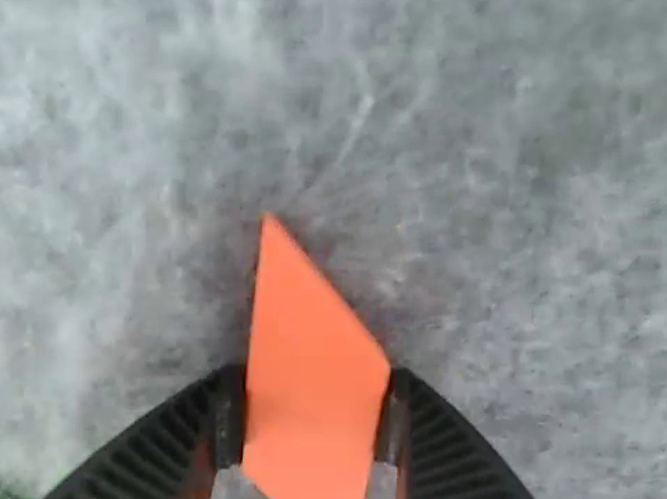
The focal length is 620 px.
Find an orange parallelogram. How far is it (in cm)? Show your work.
Pixel: (300, 318)
Opposite edges: (246, 385), (383, 399)
Size in pixels = sqrt((383 - 246)^2 + (399 - 385)^2) = 138 px
Actual size: about 2.5 cm
Distance = focal length * actual size / size in pixels = 620 * 2.5 / 138 = 11.2 cm
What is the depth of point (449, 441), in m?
0.103
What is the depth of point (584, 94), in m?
0.104
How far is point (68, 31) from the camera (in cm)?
10.0
